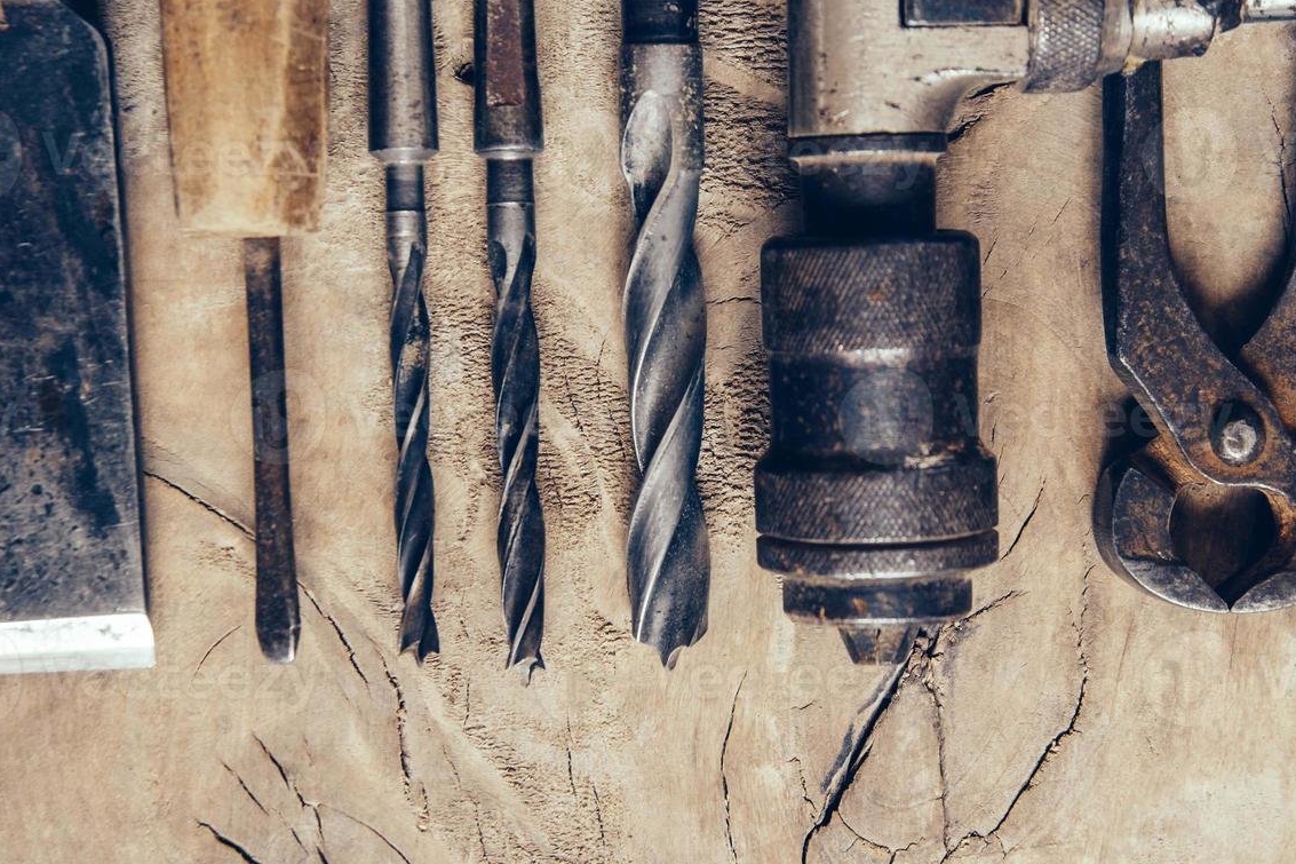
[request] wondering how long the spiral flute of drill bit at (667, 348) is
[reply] 113 mm.
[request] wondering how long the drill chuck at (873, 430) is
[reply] 72 mm.
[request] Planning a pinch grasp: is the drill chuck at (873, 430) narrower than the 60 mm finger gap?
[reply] Yep.
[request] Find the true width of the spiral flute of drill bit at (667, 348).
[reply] 14 mm.
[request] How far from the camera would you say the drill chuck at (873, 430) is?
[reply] 280 mm.
